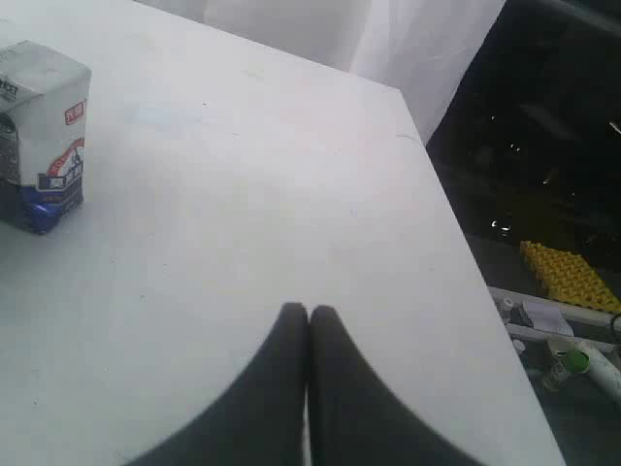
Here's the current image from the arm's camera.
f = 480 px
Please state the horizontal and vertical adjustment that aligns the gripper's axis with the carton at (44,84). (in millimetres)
Left: 140 mm, up: 46 mm.

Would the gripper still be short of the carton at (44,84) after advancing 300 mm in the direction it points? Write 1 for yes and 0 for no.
0

